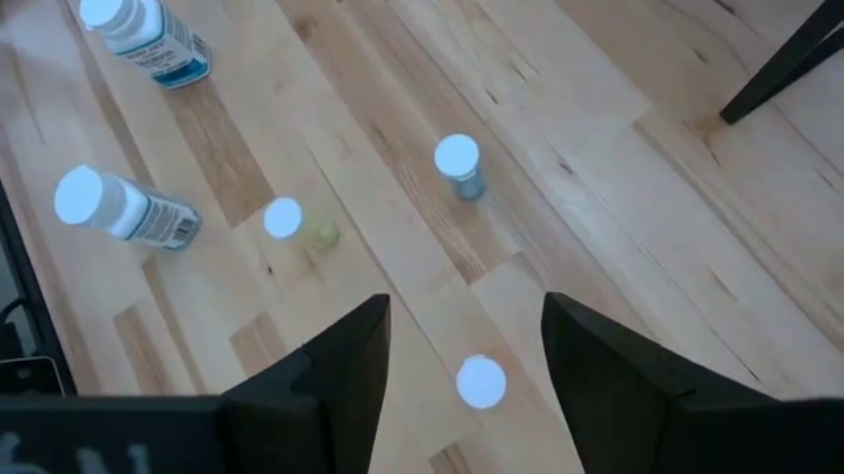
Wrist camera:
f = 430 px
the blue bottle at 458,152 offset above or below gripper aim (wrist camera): 0.6in up
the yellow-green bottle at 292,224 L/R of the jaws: left
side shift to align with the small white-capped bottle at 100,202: 8.9in left
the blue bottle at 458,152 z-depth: 10.0in
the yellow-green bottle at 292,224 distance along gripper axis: 6.3in
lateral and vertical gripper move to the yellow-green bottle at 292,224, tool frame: 3.8in left and 1.2in down
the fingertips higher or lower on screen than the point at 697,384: higher
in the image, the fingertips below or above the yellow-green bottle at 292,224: below
